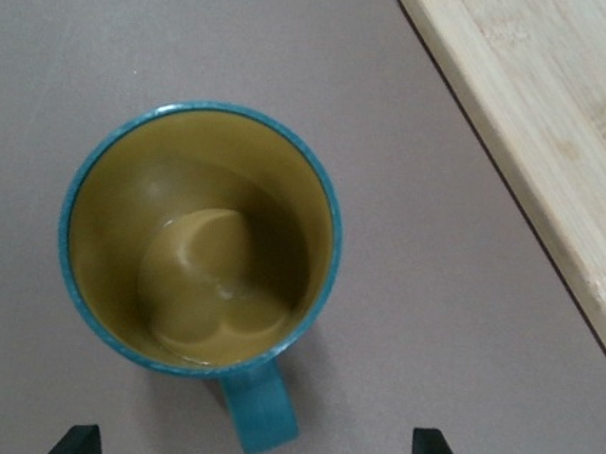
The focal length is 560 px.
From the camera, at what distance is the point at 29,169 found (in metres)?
0.260

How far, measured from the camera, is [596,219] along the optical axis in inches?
10.38

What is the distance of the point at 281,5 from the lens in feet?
0.981

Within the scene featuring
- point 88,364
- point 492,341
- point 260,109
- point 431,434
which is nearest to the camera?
point 431,434

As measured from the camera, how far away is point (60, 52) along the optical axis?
279 millimetres

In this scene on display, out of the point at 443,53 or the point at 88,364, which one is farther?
the point at 443,53

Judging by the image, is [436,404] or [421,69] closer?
[436,404]

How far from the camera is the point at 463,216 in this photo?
27.4 cm

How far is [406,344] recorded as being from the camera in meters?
0.253

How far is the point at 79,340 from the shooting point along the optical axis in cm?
24.0

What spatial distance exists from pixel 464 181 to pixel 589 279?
2.89 inches

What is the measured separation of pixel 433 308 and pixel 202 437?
119 millimetres

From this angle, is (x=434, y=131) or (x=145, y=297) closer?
(x=145, y=297)

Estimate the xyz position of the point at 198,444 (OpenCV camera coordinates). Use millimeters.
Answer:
(-45, 93, 232)

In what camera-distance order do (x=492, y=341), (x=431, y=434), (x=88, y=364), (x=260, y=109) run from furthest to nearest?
(x=260, y=109), (x=492, y=341), (x=88, y=364), (x=431, y=434)

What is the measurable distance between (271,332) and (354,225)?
6.5 cm

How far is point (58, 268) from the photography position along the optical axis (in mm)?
248

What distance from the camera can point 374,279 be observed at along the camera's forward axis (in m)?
0.260

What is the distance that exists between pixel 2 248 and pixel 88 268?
99 millimetres

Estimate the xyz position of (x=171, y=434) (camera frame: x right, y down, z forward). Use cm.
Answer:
(-5.6, 8.9, 23.2)

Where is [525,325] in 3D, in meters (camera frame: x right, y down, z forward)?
(0.104, 0.047, 0.261)

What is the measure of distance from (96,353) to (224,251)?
0.072 meters

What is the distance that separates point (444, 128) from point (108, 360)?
0.197 meters
